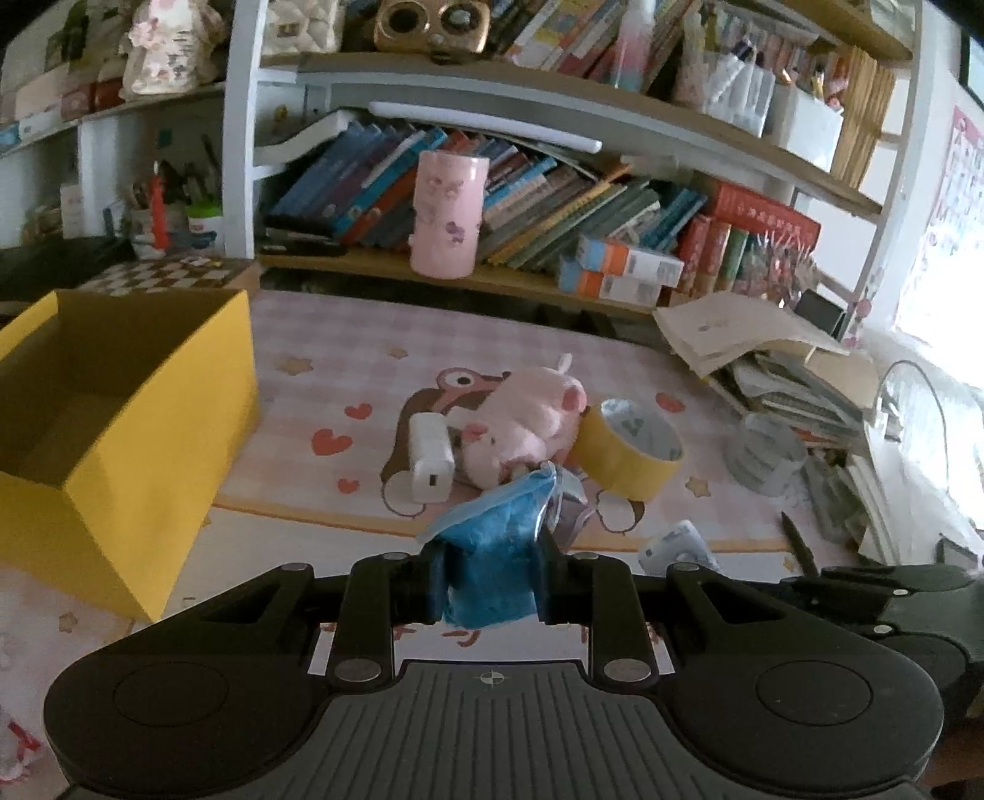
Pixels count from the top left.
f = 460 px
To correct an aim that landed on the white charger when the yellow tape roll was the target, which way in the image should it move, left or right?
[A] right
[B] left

A

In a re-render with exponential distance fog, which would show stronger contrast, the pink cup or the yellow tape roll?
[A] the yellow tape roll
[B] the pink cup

A

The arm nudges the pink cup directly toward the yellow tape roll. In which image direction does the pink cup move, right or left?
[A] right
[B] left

A

